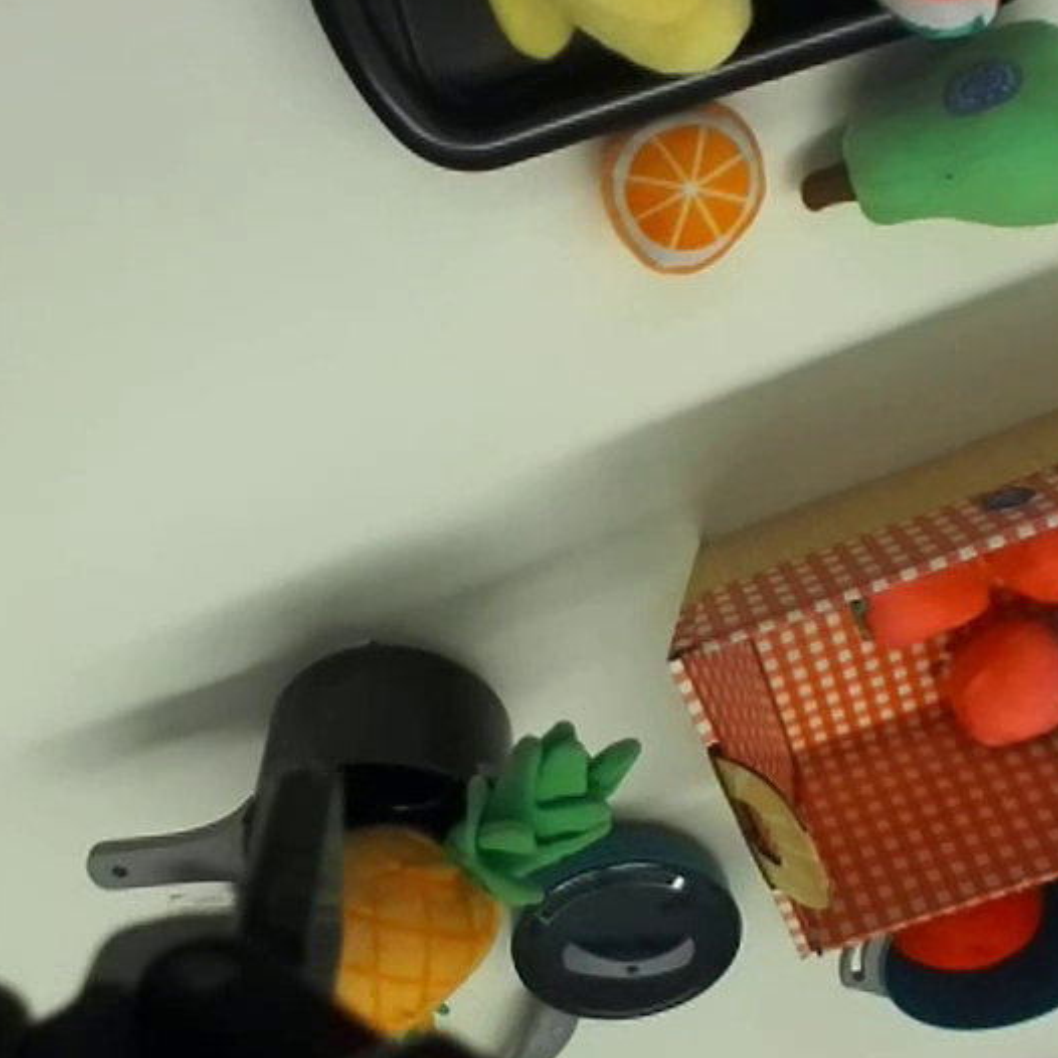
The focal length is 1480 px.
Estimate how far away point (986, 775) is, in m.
0.65
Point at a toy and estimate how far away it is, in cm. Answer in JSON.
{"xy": [972, 141], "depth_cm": 48.8}
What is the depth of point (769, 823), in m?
0.57
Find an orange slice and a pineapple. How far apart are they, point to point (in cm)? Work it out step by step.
Orange slice: pixel (686, 161), depth ≈ 50.2 cm
Pineapple: pixel (417, 912), depth ≈ 55.9 cm
Offset across the image ≈ 28.2 cm
Depth offset = 55.9 - 50.2 = 5.7 cm
Total distance = sqrt(offset across the image^2 + depth offset^2) = sqrt(28.2^2 + 5.7^2) = 28.8 cm
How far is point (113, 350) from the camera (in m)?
0.56
